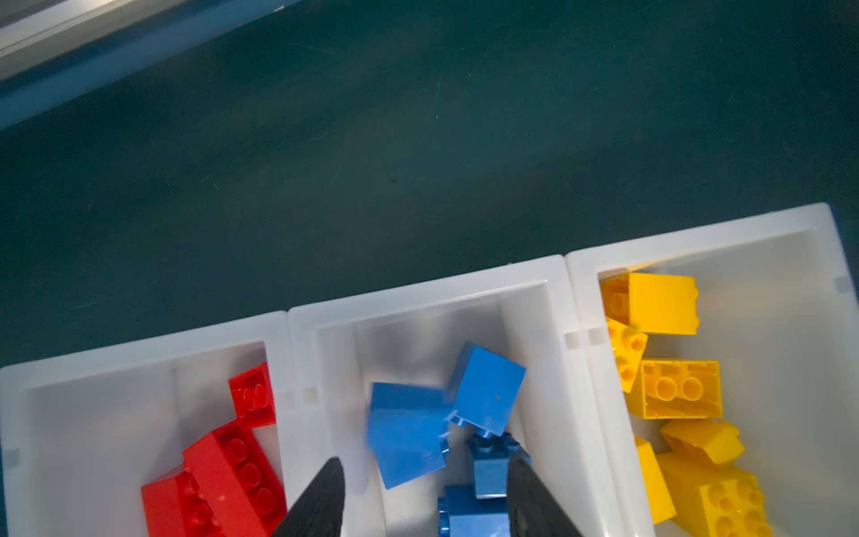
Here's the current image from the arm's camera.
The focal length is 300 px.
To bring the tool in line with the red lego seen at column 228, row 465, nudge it left.
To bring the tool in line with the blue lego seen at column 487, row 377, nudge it right.
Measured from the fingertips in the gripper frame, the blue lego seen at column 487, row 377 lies 0.034 m right, 0.033 m down and 0.063 m forward.
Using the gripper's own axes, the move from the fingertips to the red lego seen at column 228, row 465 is 0.109 m left, 0.073 m down and 0.043 m forward.
